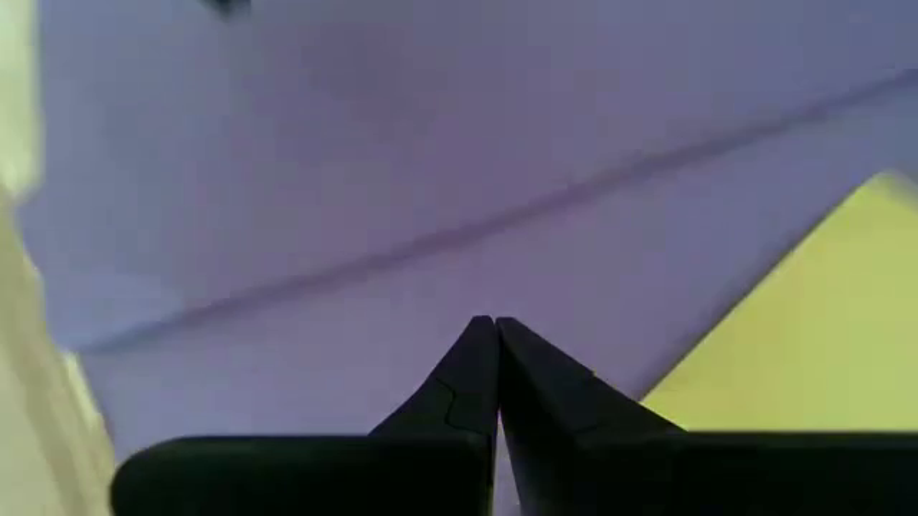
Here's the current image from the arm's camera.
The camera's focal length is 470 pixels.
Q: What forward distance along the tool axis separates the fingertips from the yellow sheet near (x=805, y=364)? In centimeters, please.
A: 2.3 centimeters or so.
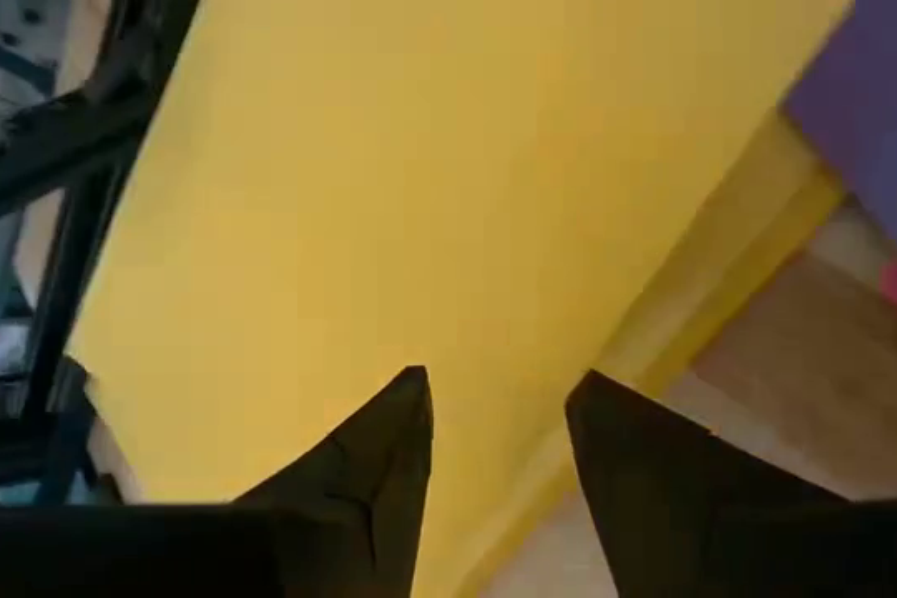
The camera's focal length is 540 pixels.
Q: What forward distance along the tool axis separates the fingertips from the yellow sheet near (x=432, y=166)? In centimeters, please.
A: 5.6 centimeters or so.
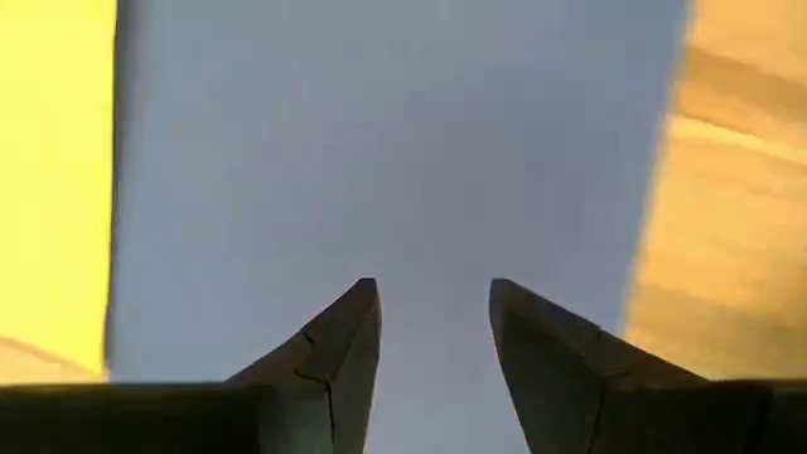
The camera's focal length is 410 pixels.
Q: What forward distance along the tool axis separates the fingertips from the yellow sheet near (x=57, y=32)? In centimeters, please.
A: 7.7 centimeters or so.
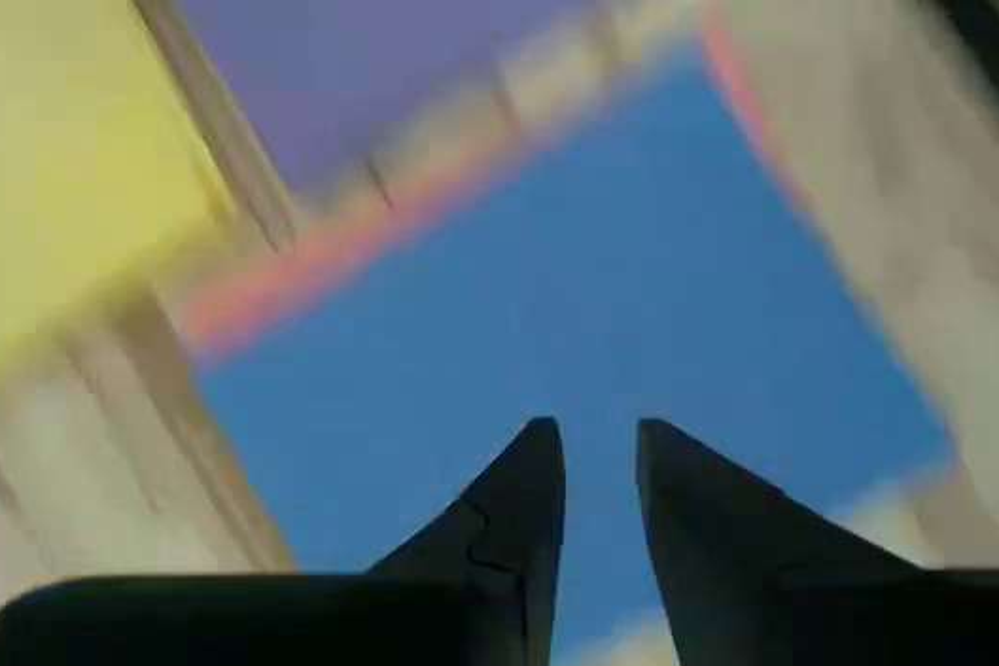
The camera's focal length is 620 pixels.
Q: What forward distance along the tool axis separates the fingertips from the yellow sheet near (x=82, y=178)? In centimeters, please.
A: 25.6 centimeters or so.
